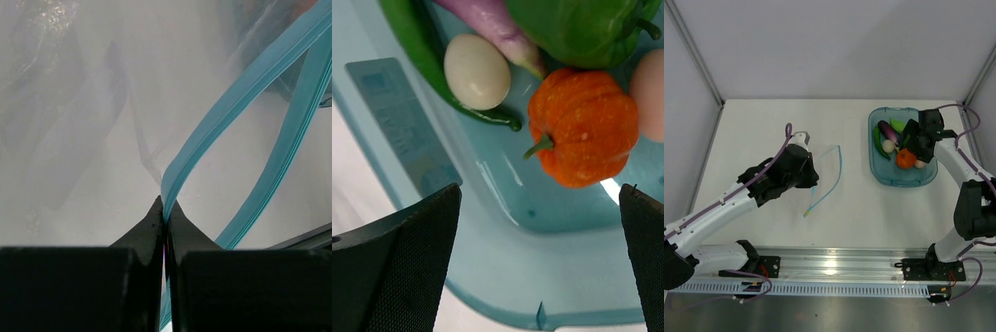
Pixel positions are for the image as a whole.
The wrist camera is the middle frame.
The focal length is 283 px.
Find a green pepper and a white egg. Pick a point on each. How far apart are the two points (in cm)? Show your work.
Green pepper: pixel (580, 29), depth ≈ 15.8 cm
White egg: pixel (476, 70), depth ≈ 21.3 cm
Difference across the image ≈ 7.0 cm
Depth difference = 21.3 - 15.8 = 5.5 cm
Total distance = sqrt(difference across the image^2 + depth difference^2) = sqrt(7.0^2 + 5.5^2) = 8.9 cm
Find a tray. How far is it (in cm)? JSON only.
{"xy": [521, 288], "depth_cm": 33.3}
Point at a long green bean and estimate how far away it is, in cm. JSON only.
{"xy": [428, 57], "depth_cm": 23.6}
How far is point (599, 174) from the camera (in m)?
0.180
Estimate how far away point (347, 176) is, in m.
0.377
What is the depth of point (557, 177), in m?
0.193
